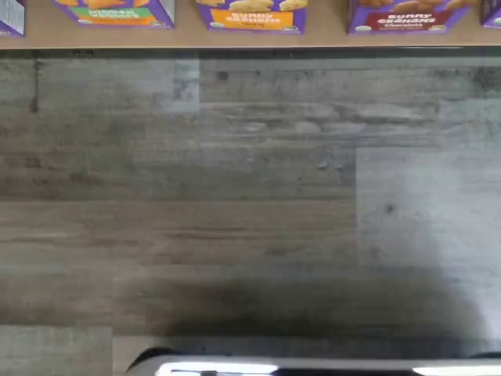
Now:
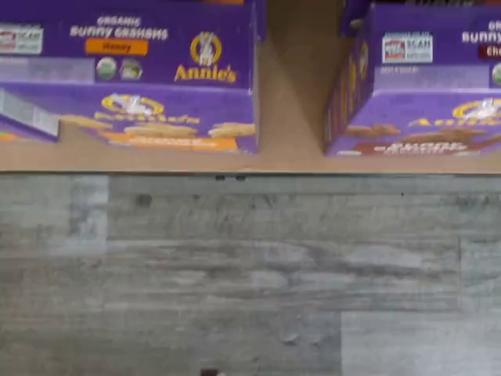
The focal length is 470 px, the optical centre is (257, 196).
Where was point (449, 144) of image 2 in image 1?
[423, 15]
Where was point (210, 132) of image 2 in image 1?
[280, 5]
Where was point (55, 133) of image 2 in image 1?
[172, 18]
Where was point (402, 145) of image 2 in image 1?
[395, 17]
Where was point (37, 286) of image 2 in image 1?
[155, 132]
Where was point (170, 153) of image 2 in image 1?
[246, 35]
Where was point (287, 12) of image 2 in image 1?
out of view
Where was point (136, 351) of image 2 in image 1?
[221, 174]
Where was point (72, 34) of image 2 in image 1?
out of view
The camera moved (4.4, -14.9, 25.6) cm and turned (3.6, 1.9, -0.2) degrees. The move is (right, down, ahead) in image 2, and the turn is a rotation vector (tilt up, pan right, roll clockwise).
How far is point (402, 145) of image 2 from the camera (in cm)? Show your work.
In image 1: (395, 17)
Lens distortion: small
With the camera's turn undone = (395, 17) rotated by (-3.6, -1.9, 0.2) degrees = (376, 52)
Parallax in y = 52 - 145 = -93 px
Pixels from centre = 52 - 196 = -144 px
Depth = (focal length * move down - pixels from centre * move ahead) / parallax = (470 * (-14.9) - (-144) * 25.6) / (-93) = (-7003 - (-3686.4)) / (-93) = -3316.6 / (-93) = 35.7 cm
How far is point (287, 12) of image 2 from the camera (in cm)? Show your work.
In image 1: out of view, so can't triangulate
Depth: about 44.7 cm
